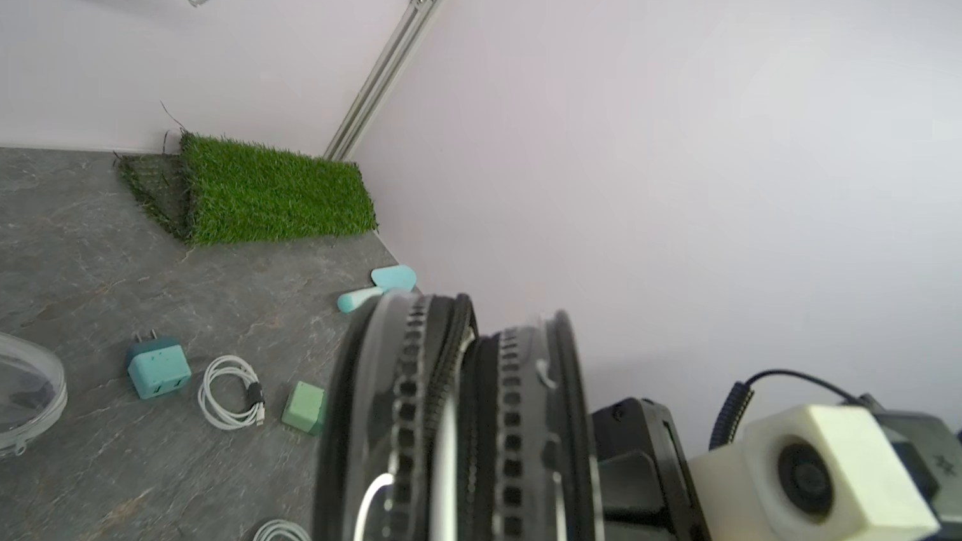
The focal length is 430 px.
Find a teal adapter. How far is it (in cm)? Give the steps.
Pixel: (158, 365)
Edges: (149, 340), (166, 392)
Apparent span = √((166 − 149)² + (392 − 340)²) = 55 px
True span ≈ 5.0 cm
Distance = focal length × true span / apparent span = 430 × 5.0 / 55 = 39.1 cm
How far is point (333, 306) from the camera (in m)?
0.639
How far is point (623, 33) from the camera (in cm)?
66.2
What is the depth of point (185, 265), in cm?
52.8
